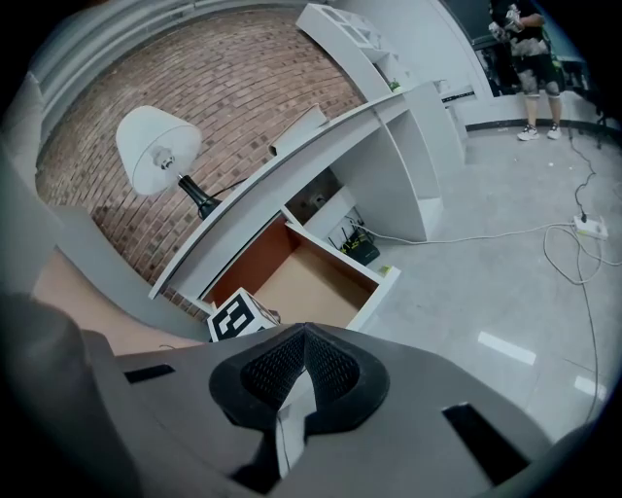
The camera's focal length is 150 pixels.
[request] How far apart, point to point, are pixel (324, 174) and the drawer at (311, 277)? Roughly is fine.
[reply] around 0.82m
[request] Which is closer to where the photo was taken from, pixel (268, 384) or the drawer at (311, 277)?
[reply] pixel (268, 384)
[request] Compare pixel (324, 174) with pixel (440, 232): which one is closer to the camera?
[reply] pixel (440, 232)
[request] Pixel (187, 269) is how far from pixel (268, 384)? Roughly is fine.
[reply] around 0.32m
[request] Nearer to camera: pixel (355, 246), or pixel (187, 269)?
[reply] pixel (187, 269)
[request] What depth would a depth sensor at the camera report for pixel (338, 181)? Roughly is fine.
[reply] around 0.90m
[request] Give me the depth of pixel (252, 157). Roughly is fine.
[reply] around 0.74m
